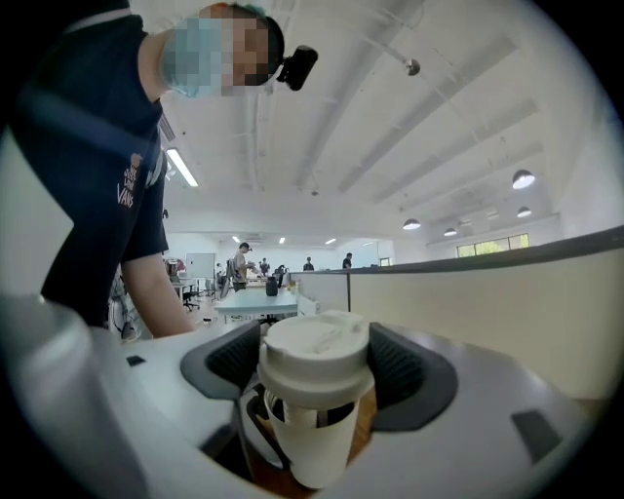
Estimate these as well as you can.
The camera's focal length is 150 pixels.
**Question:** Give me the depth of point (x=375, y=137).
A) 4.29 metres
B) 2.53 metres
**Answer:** B) 2.53 metres

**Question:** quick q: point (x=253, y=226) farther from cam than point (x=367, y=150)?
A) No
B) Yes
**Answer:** B) Yes

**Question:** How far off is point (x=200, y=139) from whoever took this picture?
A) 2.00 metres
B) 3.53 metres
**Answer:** A) 2.00 metres

